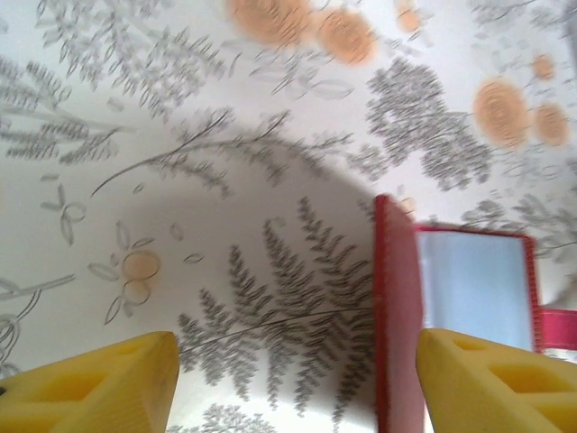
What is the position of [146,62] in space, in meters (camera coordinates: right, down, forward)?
(-0.059, -0.063, 0.142)

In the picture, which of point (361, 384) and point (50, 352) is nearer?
point (50, 352)

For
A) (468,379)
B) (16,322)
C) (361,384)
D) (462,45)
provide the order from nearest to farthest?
(468,379) → (16,322) → (361,384) → (462,45)

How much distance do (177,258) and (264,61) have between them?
9.5cm

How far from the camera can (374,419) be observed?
0.157m

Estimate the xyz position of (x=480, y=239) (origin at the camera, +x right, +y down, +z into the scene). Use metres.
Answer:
(0.100, 0.012, 0.185)

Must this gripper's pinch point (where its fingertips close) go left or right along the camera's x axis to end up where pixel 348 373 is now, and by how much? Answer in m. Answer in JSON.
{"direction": "right", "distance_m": 0.024}

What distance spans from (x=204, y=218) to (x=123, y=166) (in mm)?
36

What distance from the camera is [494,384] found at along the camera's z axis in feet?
0.202

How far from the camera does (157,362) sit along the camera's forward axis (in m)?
0.081

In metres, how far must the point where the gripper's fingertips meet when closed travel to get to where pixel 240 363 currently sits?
0.058

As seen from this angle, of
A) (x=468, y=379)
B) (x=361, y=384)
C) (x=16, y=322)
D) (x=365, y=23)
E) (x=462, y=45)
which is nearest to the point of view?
(x=468, y=379)

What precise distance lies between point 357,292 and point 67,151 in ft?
0.434

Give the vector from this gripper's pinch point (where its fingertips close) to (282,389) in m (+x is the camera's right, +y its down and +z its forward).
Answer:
(-0.006, 0.037, 0.052)

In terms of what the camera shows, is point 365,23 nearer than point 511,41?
Yes

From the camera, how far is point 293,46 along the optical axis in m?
0.165

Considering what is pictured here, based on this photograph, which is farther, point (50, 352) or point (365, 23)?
point (365, 23)

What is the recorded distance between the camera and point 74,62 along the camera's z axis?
0.133 meters

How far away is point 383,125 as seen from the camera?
0.581 ft

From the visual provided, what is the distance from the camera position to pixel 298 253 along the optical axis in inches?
6.08

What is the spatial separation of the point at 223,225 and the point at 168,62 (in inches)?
2.80

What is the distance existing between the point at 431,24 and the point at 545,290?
16.7 centimetres

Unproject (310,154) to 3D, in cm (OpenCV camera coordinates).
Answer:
(0.9, -2.9, 16.2)

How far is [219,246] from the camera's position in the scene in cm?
14.4

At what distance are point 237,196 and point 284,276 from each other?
0.130 ft

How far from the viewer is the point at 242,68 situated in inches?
6.12

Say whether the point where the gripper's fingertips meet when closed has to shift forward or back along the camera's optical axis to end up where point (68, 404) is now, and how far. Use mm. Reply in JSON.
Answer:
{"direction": "back", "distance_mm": 35}
